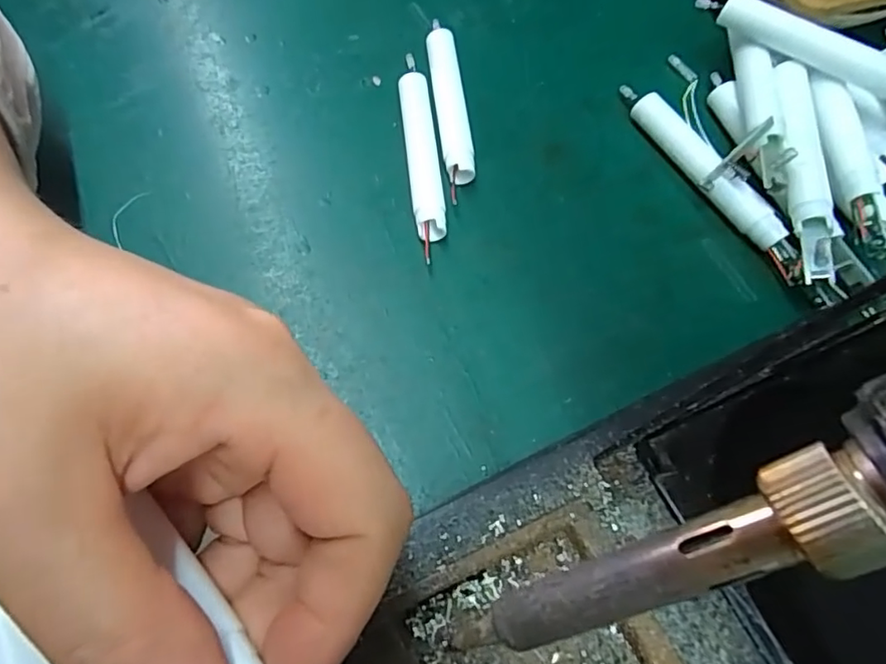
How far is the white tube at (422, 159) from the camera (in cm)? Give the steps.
Edges: (410, 54), (433, 242)
Actual size ≈ 7.9 cm
Size in the image = √((433 - 410)² + (242 - 54)²) = 189 px
Focal length ≈ 560 px
Distance = focal length · actual size / size in the image = 560 · 7.9 / 189 = 23.4 cm
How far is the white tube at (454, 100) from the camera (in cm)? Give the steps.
Edges: (436, 21), (463, 185)
Actual size ≈ 7.2 cm
Size in the image = √((463 - 436)² + (185 - 21)²) = 166 px
Distance = focal length · actual size / size in the image = 560 · 7.2 / 166 = 24.3 cm
